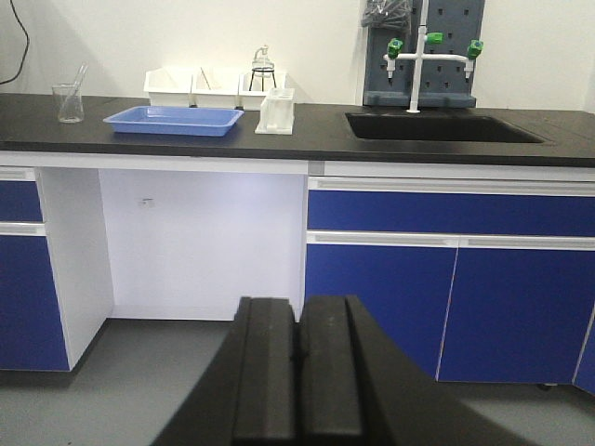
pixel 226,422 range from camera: 0.07 m
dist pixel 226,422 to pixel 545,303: 1.37 m
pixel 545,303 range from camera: 1.24 m
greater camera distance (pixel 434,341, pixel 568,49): Pixel 568,49
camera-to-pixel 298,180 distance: 1.51 m
